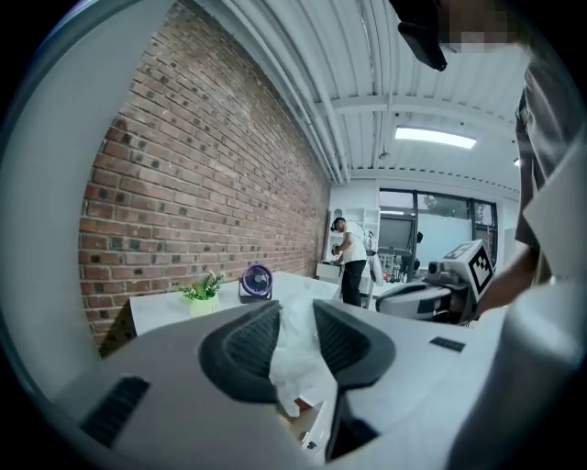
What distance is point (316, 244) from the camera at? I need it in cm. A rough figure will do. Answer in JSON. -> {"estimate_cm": 254}
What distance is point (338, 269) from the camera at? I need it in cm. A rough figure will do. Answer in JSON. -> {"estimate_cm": 213}
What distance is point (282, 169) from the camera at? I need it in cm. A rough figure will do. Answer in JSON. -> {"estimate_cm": 128}
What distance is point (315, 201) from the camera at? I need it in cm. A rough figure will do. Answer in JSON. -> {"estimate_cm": 220}
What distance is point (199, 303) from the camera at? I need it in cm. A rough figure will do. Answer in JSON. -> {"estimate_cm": 41}
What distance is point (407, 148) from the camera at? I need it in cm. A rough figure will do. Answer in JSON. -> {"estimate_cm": 181}
